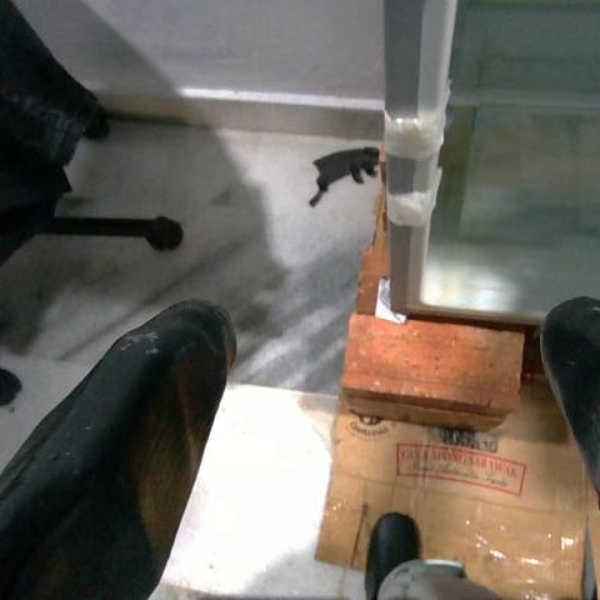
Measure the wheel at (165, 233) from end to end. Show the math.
Physical size ≈ 5.7 cm
Endpoints: (159, 250), (171, 220)
Apparent size = √((171 − 159)² + (250 − 220)²) = 32 px
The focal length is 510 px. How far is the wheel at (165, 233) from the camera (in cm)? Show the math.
Depth = focal length × physical size ÷ apparent size = 510 × 5.7 ÷ 32 = 90.8 cm
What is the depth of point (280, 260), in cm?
86.1
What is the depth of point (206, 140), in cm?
95.9
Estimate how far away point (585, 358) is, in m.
0.084
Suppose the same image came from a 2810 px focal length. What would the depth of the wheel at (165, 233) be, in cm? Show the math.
Depth = focal length × physical size ÷ apparent size = 2810 × 5.7 ÷ 32 = 500.5 cm
